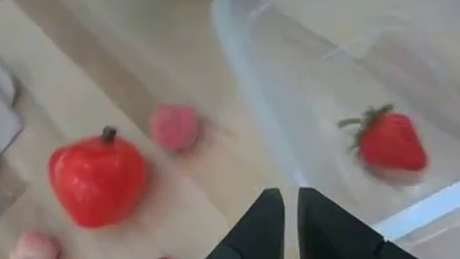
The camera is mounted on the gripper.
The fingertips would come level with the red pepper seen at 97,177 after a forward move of 0.126 metres.
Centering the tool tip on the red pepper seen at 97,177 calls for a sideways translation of 0.102 metres to the left.
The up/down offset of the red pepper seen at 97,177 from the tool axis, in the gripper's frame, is 0.057 metres down.
